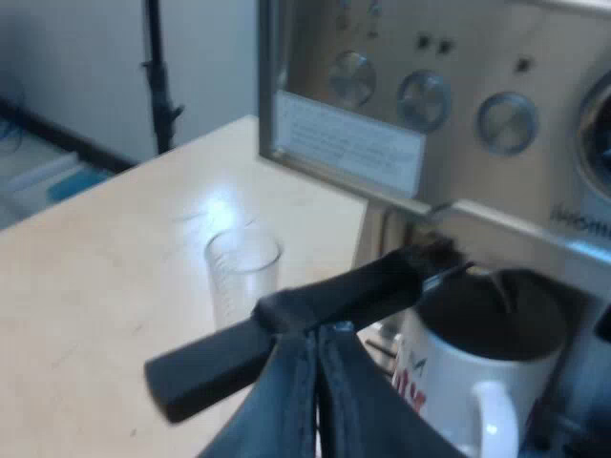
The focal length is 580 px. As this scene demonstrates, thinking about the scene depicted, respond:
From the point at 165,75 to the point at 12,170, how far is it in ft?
4.38

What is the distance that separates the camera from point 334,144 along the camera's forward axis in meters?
0.24

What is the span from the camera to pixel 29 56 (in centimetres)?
218.0

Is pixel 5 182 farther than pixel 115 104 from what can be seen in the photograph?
Yes

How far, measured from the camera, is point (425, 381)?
30.3 centimetres

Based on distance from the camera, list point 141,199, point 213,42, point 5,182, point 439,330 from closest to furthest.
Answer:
point 439,330
point 141,199
point 213,42
point 5,182

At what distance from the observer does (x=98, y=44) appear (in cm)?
188.3

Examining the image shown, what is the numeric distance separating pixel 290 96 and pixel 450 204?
79 millimetres

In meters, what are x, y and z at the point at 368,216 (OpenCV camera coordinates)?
(0.037, -0.016, 0.399)

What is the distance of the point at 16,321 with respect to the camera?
0.50m

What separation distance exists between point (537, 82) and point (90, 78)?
6.782ft

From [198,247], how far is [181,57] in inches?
45.51

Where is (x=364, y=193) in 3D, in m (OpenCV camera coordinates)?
(0.021, -0.019, 0.240)

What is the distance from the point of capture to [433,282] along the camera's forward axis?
258 mm

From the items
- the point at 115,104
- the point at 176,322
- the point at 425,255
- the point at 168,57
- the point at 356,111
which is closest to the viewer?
the point at 356,111

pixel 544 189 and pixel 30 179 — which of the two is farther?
pixel 30 179

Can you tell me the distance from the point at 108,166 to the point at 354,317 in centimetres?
215.1

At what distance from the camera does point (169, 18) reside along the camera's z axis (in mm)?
1562

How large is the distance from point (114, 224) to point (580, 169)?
1.731 ft

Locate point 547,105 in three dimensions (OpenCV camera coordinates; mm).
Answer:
(72, -42, 182)

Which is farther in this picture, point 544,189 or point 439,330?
point 439,330

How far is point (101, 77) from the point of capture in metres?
1.96

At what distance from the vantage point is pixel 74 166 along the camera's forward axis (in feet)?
7.57
